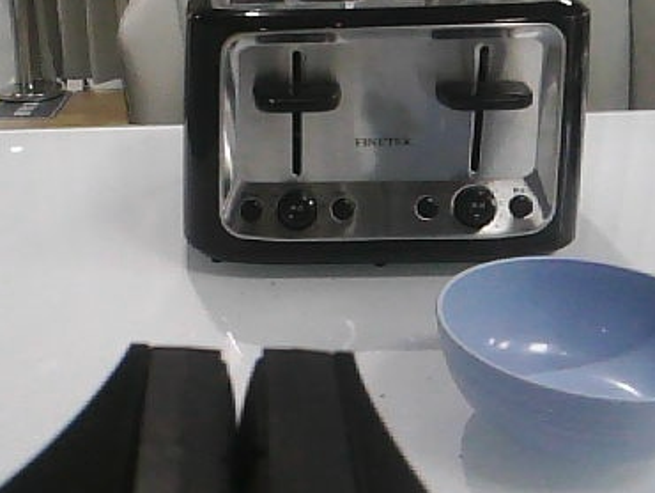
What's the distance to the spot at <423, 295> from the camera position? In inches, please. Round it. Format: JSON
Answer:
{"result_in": 22}
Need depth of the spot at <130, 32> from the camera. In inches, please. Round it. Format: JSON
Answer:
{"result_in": 52}
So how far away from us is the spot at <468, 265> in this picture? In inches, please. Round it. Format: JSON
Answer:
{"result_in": 24}
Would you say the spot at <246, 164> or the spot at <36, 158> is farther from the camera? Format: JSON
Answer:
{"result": "spot at <36, 158>"}
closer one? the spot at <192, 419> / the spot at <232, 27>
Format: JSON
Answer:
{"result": "spot at <192, 419>"}
